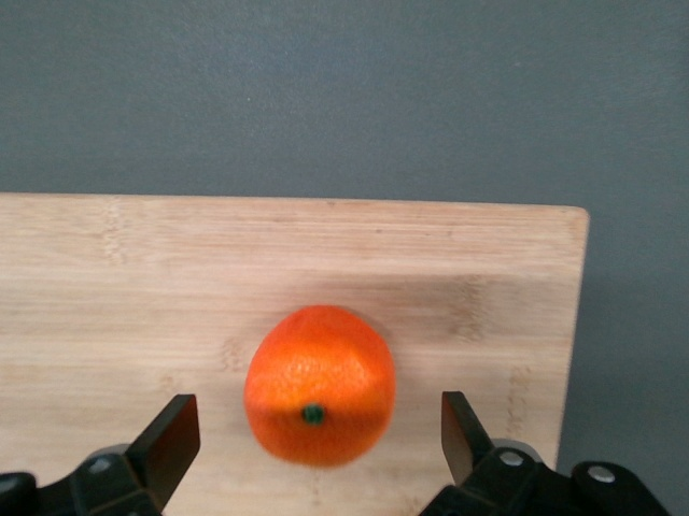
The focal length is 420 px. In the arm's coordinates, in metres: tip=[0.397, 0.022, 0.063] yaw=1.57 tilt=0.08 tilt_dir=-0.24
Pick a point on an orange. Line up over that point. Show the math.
Orange: pixel (320, 376)
Spot straight below the gripper: (323, 409)
Offset right in the picture ≈ -0.001 m
Offset up in the picture ≈ 0.014 m
Picture right, in the arm's axes = (cos(yaw), sin(yaw)) = (cos(1.57), sin(1.57)) = (0.001, 1.000)
Picture up, in the arm's axes = (-sin(yaw), cos(yaw)) = (-1.000, 0.001)
Move = offset right · picture right + offset up · picture up = -0.001 · (0.001, 1.000) + 0.014 · (-1.000, 0.001) = (-0.014, -0.001) m
New position = tip + move = (0.397, 0.022) + (-0.014, -0.001) = (0.383, 0.021) m
Length of the move = √((-0.014)² + (-0.001)²) = 0.014 m
Already lined up (within 0.02 m)? 0.014 < 0.02, so yes
